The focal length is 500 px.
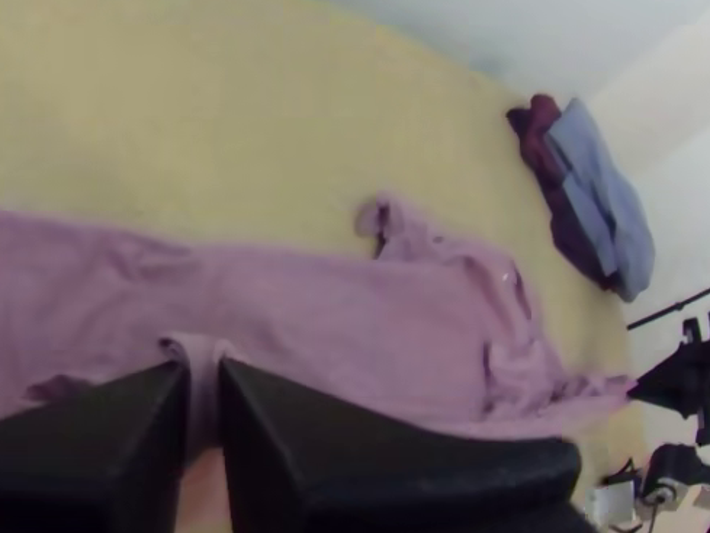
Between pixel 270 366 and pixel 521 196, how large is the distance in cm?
50.1

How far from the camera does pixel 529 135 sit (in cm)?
74.7

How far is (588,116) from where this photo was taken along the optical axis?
755 mm

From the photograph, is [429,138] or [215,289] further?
[429,138]

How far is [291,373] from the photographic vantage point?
0.33 m

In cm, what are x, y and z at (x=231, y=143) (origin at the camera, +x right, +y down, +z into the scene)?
(-9.3, -9.6, 37.1)

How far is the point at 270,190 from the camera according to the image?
0.38 m

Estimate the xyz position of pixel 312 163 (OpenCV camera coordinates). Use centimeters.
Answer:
(-3.4, -8.8, 42.2)

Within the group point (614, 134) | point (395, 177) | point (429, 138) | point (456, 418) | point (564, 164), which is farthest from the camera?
point (614, 134)

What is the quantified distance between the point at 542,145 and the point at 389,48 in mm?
286

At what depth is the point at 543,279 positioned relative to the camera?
641mm

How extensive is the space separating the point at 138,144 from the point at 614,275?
747 mm

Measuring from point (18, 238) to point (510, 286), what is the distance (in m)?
0.47

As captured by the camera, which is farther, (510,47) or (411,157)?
(510,47)

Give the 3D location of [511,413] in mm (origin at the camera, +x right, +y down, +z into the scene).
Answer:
(164, 143, 473)

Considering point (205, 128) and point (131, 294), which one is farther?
point (205, 128)

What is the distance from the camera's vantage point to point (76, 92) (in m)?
0.29

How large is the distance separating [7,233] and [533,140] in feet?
2.34

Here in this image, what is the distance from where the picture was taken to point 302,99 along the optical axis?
0.45 m

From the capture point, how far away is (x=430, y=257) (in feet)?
1.54

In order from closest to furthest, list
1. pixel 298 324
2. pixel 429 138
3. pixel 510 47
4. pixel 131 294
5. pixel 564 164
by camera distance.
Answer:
pixel 131 294, pixel 298 324, pixel 429 138, pixel 564 164, pixel 510 47

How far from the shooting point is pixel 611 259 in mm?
744

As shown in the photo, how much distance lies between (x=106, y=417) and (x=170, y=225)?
0.869 feet
